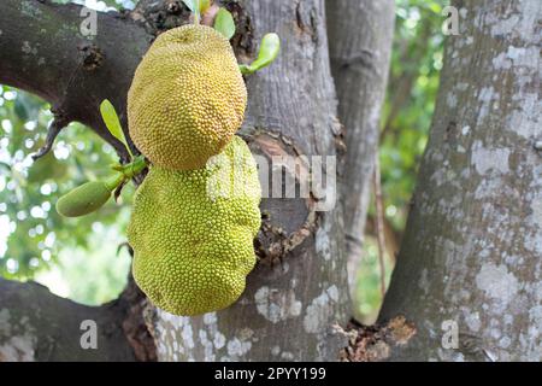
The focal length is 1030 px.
* **the jackfruit at pixel (196, 232)_width:** 0.20 m
* **width across the small green bud at pixel (83, 199):** 0.05 m
* **the jackfruit at pixel (196, 232) vs the small green bud at pixel (83, 199) (larger):** the jackfruit
* **the small green bud at pixel (83, 199) depth from viewpoint:** 1.63 m
* **object length the green leaf at pixel (112, 122):** 0.10 m
